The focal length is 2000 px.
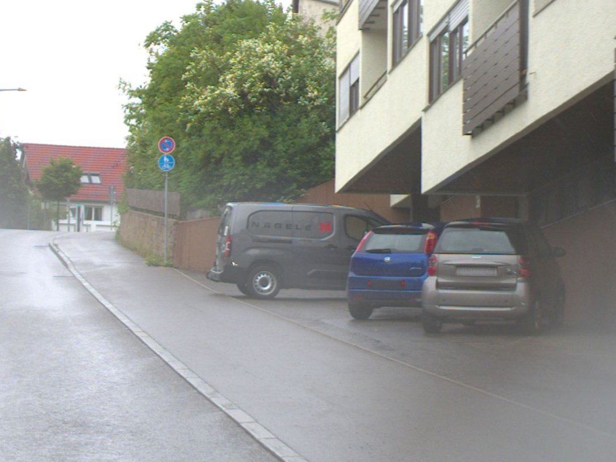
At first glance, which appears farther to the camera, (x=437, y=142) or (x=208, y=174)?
(x=208, y=174)

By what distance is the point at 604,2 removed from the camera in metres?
22.3

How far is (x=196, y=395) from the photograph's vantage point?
18430 mm

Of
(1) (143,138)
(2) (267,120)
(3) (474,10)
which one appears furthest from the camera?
(1) (143,138)

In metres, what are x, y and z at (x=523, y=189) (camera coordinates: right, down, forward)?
(3.51, -0.68, 32.75)

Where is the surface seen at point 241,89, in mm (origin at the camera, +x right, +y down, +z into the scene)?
(-1694, -3561, 50825)

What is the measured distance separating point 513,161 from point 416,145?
902 centimetres

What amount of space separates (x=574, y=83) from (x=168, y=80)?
33.3 meters

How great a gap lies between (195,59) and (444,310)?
88.5ft

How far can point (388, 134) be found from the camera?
40.7m

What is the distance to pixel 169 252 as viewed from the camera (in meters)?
55.5

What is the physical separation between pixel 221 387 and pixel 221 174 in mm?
32653

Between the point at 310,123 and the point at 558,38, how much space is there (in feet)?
85.7

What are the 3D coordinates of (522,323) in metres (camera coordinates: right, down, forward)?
(2.86, 1.23, 26.83)

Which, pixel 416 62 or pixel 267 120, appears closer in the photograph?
pixel 416 62

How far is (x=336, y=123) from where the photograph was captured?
50.9 meters

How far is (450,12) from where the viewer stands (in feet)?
108

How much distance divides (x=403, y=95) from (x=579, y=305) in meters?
10.7

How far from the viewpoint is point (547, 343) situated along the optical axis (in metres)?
26.2

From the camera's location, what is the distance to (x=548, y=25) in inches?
984

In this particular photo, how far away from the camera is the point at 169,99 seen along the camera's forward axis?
55403 millimetres

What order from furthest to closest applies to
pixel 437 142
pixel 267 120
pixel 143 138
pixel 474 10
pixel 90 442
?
1. pixel 143 138
2. pixel 267 120
3. pixel 437 142
4. pixel 474 10
5. pixel 90 442

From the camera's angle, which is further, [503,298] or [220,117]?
[220,117]
